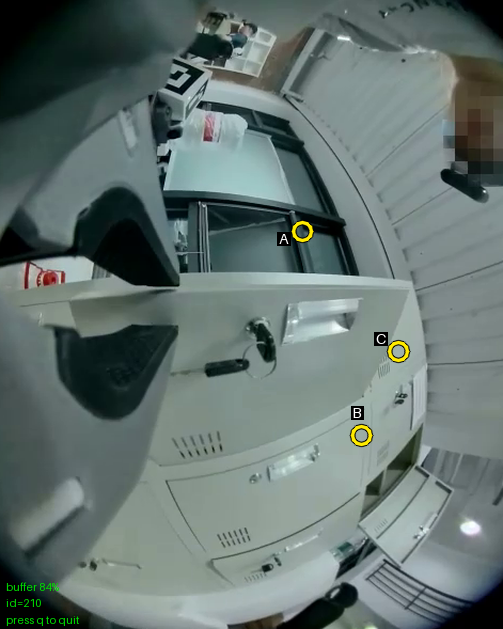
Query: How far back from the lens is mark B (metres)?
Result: 0.29 m
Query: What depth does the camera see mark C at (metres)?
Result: 0.38 m
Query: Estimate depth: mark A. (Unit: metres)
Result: 1.28 m
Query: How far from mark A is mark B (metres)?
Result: 1.44 m
